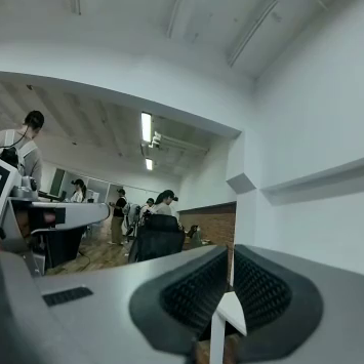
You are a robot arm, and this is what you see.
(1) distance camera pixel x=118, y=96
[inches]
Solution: About 60.4in
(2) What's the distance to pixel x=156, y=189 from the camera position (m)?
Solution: About 7.031m
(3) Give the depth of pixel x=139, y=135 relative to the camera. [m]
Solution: About 5.260m
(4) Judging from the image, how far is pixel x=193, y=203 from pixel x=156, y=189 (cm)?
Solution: About 315.0cm
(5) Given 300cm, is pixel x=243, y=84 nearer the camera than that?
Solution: Yes
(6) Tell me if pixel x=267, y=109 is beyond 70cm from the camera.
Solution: Yes
